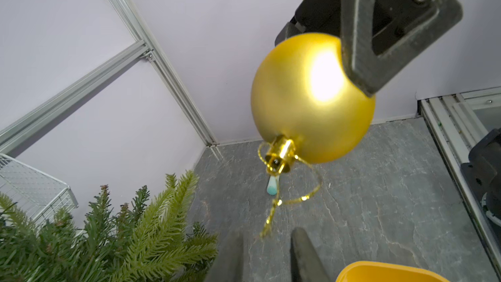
Does the gold ornament at [311, 109] lie left or right of the jaws? Tell me briefly.
Right!
What's the approach distance from the fingertips to the gold ornament at [311, 109]? Tell me briefly.
Something like 1.5 cm.
